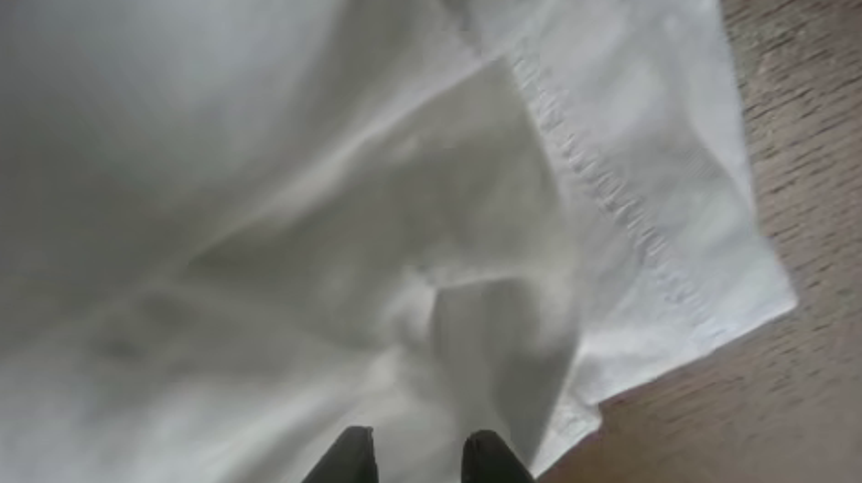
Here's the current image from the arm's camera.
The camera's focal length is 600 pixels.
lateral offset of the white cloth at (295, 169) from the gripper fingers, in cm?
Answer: left 1.9 centimetres
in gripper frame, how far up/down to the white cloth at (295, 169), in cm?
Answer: up 4.2 centimetres
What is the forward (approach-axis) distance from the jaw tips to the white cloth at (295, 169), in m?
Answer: about 0.018 metres
